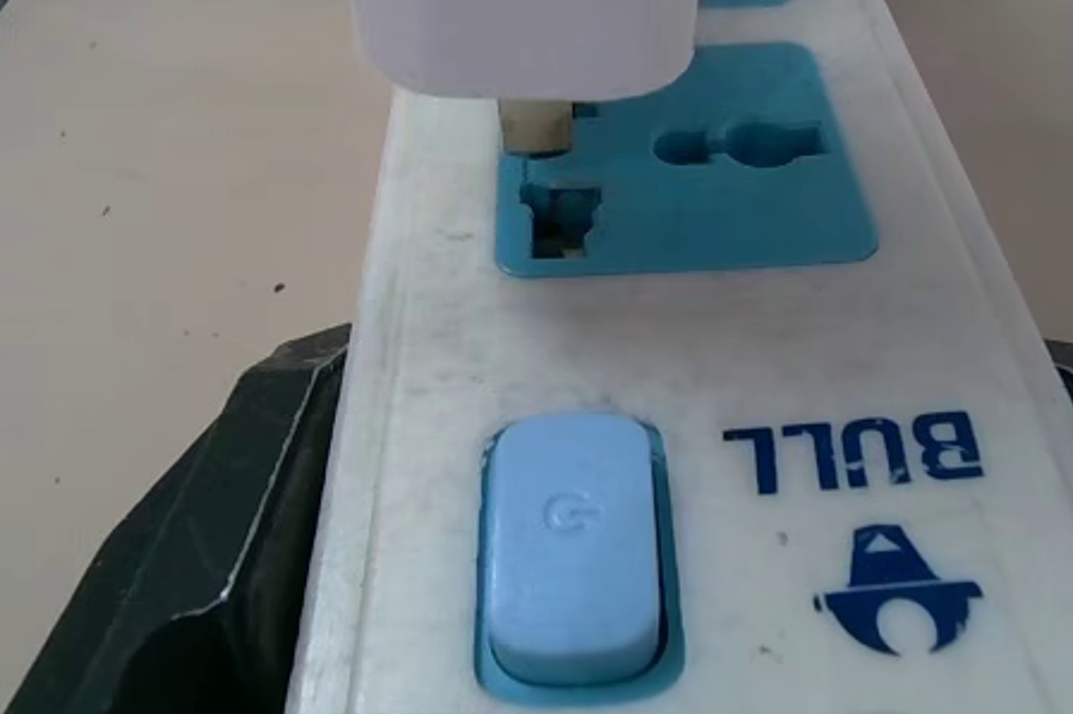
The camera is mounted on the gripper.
Input: Not the length, the width: how wide is the switch in centimetres? A rough figure will do. Say it as you would aloud.
Output: One centimetre.
Input: If you measured the switch with a tape, what would you get along its longest side in centimetres? A rough figure will do. Say it as you would aloud.
Output: Two centimetres.
